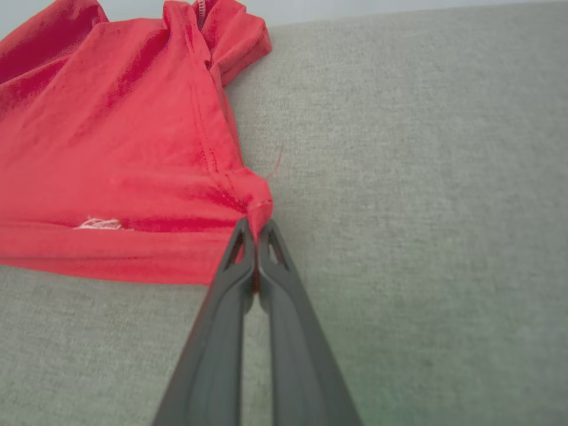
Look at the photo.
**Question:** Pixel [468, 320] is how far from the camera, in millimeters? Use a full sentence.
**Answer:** From the look of it, pixel [468, 320] is 116 mm from the camera.

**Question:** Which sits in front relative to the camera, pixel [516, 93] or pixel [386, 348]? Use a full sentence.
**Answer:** Of pixel [516, 93] and pixel [386, 348], the lower depth value goes to pixel [386, 348].

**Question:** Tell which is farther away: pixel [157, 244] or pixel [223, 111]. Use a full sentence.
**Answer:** Comparing pixel [223, 111] and pixel [157, 244], the more distant object is pixel [223, 111].

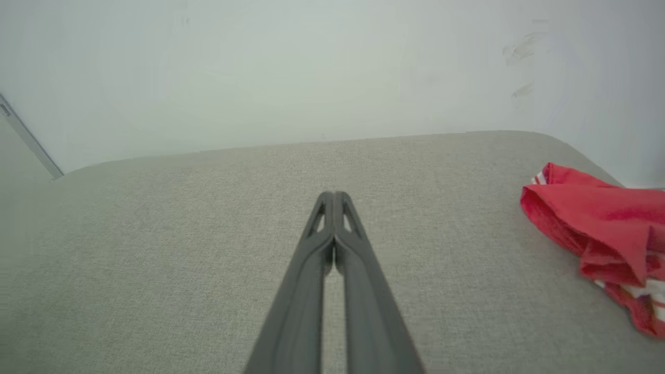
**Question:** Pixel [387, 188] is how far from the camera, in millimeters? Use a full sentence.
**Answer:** From the look of it, pixel [387, 188] is 344 mm from the camera.

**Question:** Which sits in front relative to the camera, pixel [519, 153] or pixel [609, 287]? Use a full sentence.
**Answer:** Of pixel [519, 153] and pixel [609, 287], the lower depth value goes to pixel [609, 287].

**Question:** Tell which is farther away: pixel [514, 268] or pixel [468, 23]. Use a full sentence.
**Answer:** Comparing pixel [468, 23] and pixel [514, 268], the more distant object is pixel [468, 23].

